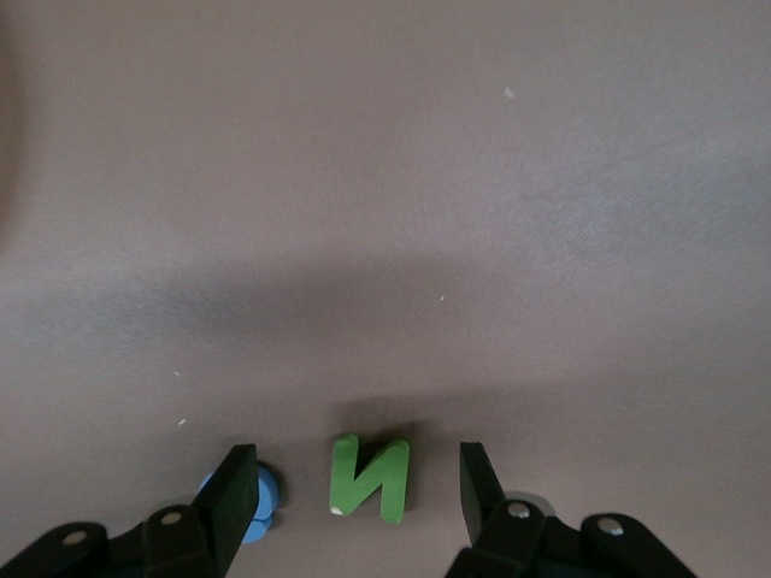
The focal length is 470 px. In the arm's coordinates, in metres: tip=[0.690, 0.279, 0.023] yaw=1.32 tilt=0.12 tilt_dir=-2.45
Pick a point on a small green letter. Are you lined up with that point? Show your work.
Small green letter: at (387, 470)
Going straight down, the gripper lands at: (367, 435)
Offset right in the image: about 0.009 m
Offset up in the image: about -0.010 m
Image right, in the arm's axes = (cos(yaw), sin(yaw)) = (cos(1.32), sin(1.32)) = (0.248, 0.969)
Image up, in the arm's axes = (-sin(yaw), cos(yaw)) = (-0.969, 0.248)
Move = offset right * image right + offset up * image up = 0.009 * (0.248, 0.969) + (-0.010) * (-0.969, 0.248) = (0.012, 0.006) m
New position = tip + move = (0.690, 0.279) + (0.012, 0.006) = (0.702, 0.285) m
Length of the move = sqrt(0.012^2 + 0.006^2) = 0.013 m
Lined up (within 0.02 m)? 0.013 < 0.02, so yes
